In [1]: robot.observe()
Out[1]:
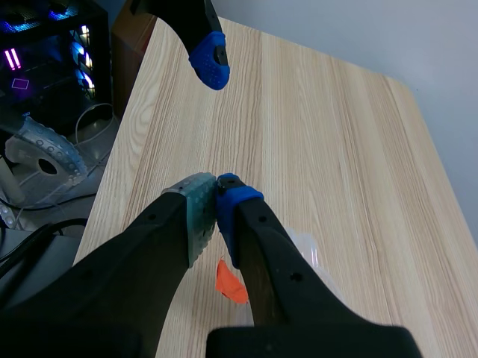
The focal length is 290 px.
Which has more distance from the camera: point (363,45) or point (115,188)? point (363,45)
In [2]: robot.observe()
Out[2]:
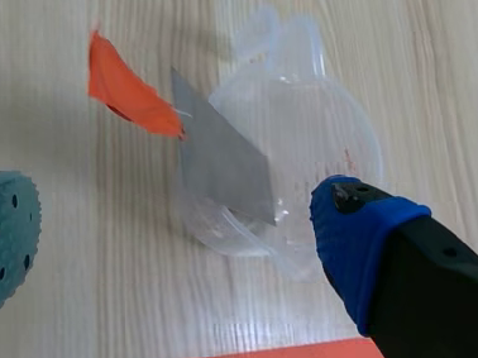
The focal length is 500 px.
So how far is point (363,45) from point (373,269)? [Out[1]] 563mm
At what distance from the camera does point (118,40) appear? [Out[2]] 299mm
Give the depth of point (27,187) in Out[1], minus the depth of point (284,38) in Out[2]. 780mm
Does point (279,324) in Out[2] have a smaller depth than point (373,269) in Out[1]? yes
